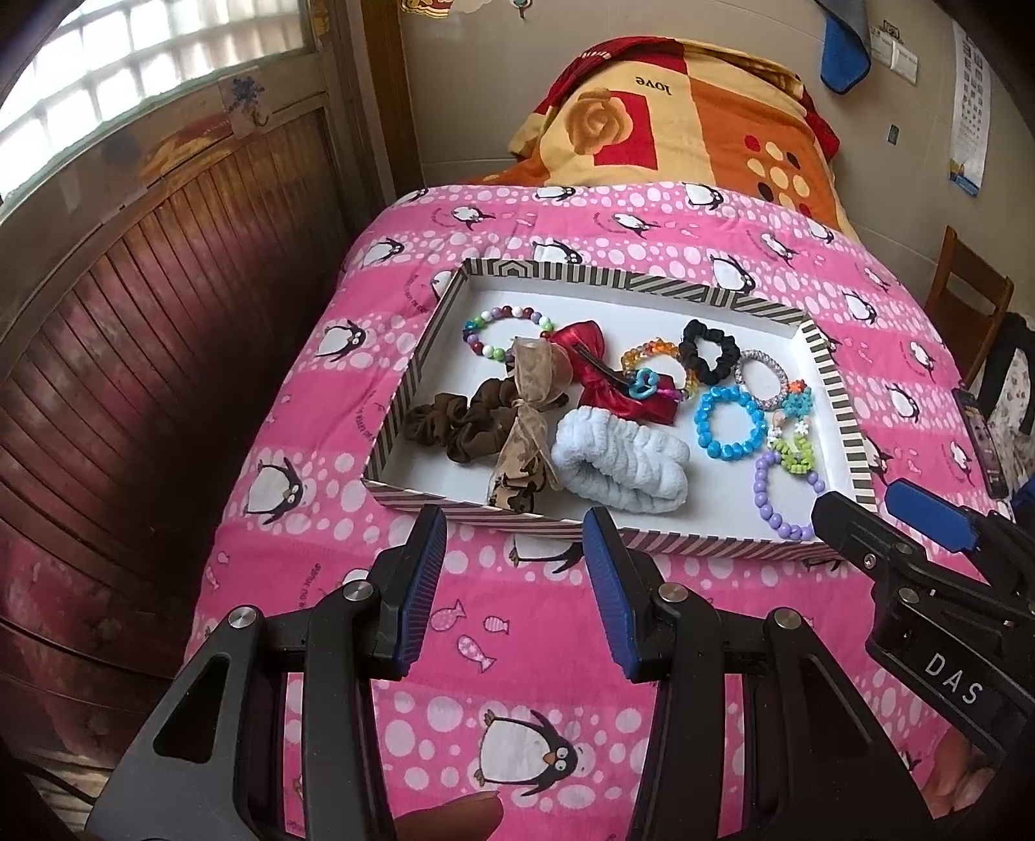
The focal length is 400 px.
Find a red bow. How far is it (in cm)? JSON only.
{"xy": [601, 393], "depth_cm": 26.7}
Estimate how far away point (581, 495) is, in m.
0.22
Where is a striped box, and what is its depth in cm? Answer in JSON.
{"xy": [393, 497], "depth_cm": 21.7}
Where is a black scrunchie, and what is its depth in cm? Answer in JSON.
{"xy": [695, 331], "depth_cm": 30.5}
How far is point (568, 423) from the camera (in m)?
0.22
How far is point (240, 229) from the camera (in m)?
0.34
